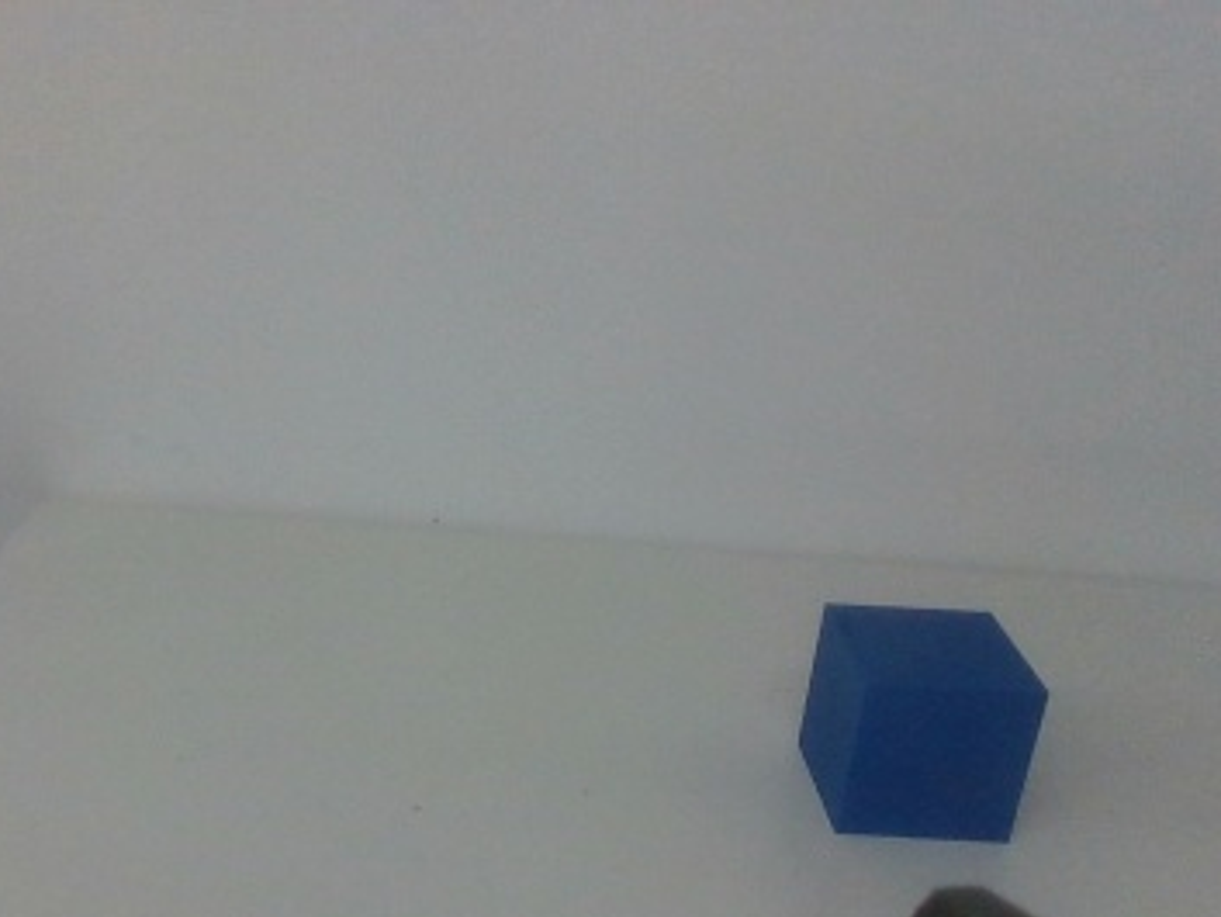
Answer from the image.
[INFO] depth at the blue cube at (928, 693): 43.9 cm
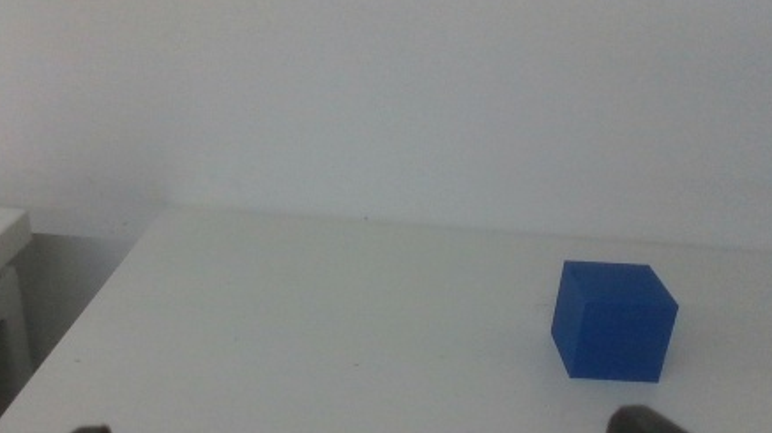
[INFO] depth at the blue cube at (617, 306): 44.0 cm
